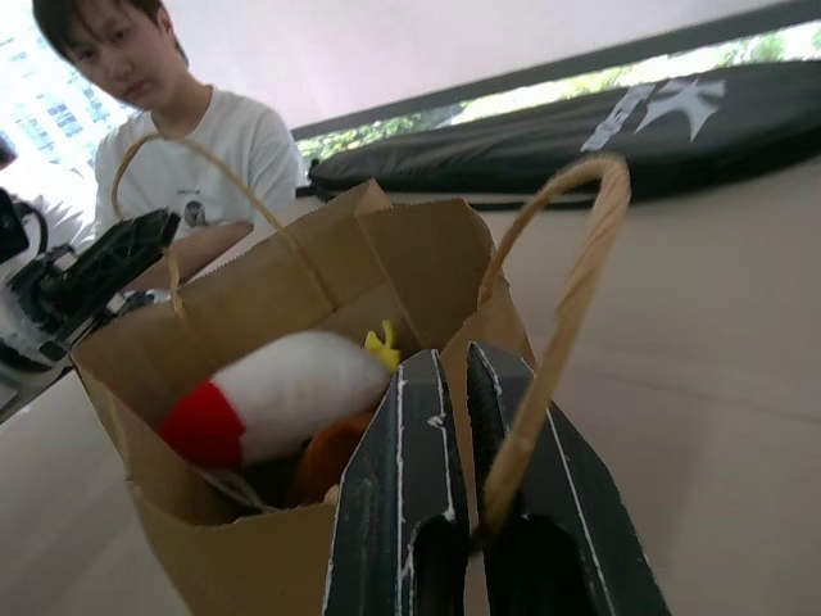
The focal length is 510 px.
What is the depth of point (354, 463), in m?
0.066
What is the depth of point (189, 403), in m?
0.274
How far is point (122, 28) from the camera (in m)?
0.787
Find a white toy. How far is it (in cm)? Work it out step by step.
Location: (277, 393)
Edges: (248, 356), (300, 447)
Size in the image = √((300 − 248)² + (447 − 356)²) = 105 px
Actual size ≈ 6.1 cm
Distance from the camera = focal length × actual size ÷ size in the image = 510 × 6.1 ÷ 105 = 29.6 cm
